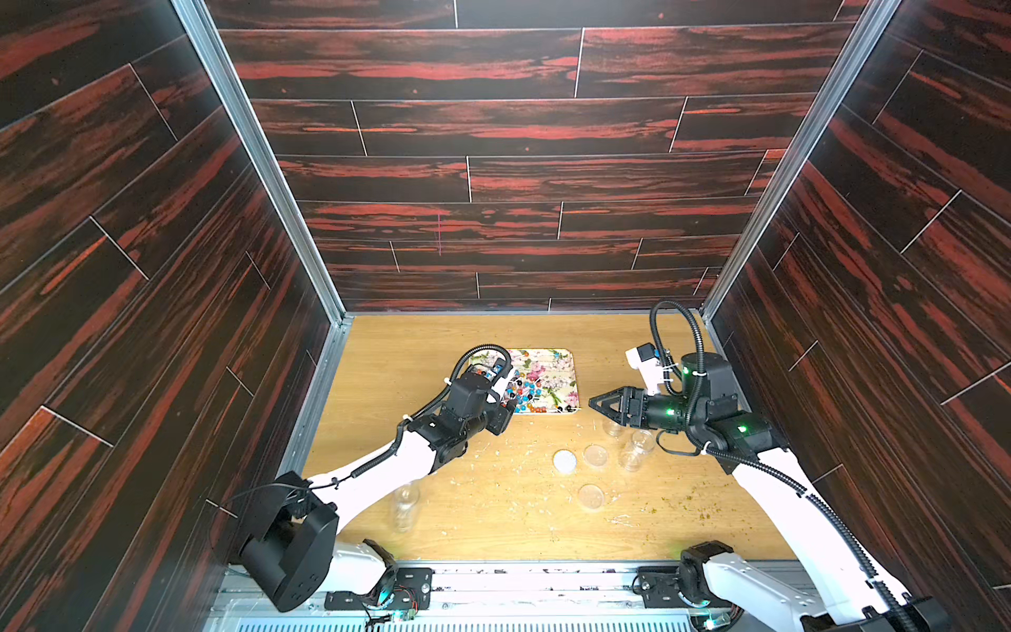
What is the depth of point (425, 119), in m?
0.802
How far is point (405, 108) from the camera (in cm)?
78.8
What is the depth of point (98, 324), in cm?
52.9
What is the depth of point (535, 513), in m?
0.845
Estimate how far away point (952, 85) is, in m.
0.571
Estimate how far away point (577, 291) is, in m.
1.177
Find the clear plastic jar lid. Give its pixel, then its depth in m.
(595, 456), 0.926 m
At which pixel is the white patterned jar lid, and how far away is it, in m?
(565, 462), 0.907 m
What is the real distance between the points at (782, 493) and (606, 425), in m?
0.524
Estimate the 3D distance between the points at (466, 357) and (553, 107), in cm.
55.2
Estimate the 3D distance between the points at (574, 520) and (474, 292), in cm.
69.1
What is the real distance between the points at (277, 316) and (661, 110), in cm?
97.7
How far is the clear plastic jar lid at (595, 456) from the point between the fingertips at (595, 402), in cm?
26.1
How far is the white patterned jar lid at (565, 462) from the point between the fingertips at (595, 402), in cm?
25.0
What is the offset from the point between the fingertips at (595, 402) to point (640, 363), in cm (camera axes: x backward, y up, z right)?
5.8, 7.4, 6.3
